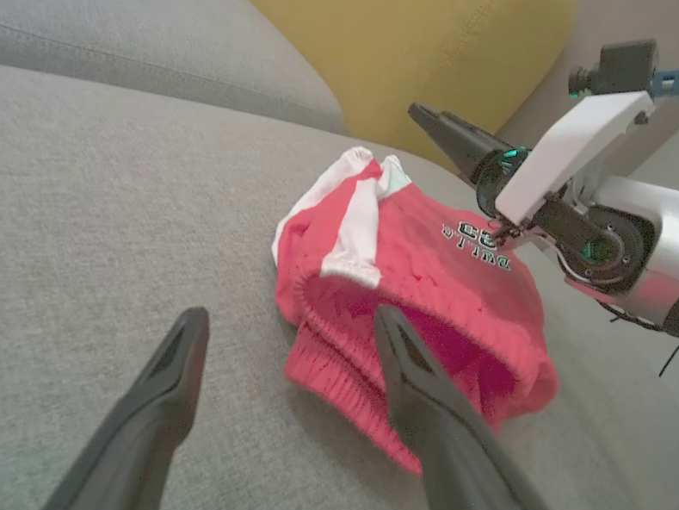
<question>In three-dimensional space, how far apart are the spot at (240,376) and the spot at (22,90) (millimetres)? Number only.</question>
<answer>207</answer>
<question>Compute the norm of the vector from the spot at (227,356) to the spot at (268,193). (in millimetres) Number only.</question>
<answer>155</answer>
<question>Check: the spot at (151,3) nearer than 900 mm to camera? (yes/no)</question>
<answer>Yes</answer>
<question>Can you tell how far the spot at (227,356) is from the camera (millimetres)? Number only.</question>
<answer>165</answer>
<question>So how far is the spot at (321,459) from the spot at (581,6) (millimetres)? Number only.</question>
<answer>938</answer>
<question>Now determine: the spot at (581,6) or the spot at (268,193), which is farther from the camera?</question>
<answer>spot at (581,6)</answer>
